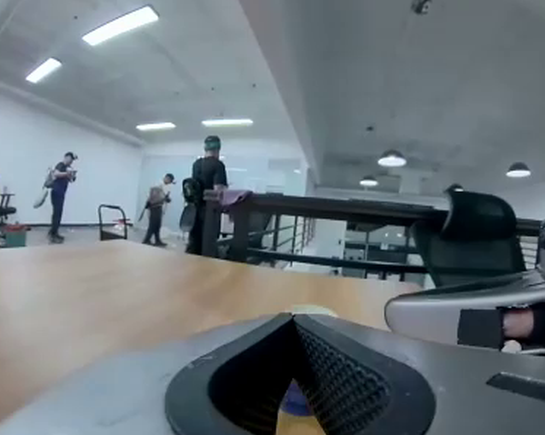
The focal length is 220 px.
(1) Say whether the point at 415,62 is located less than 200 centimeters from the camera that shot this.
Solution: no
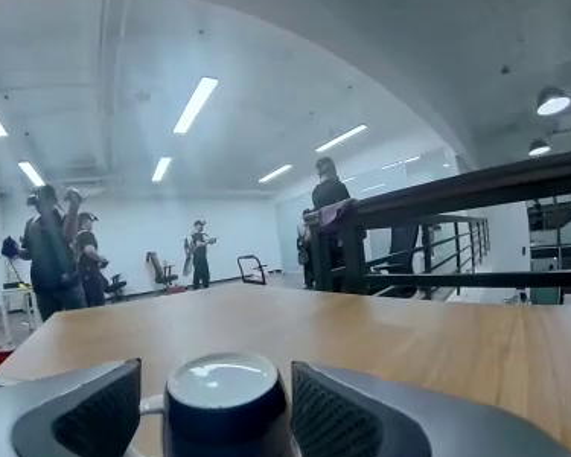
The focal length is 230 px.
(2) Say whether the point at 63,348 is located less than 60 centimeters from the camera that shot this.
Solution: yes
